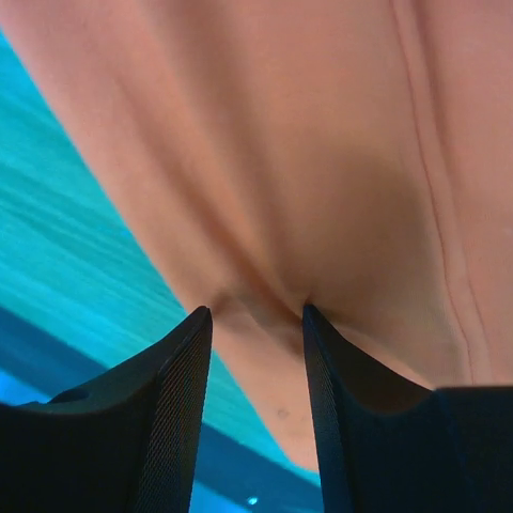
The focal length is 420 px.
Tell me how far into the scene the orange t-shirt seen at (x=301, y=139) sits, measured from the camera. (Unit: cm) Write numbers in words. eleven centimetres
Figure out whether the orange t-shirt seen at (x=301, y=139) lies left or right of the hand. right
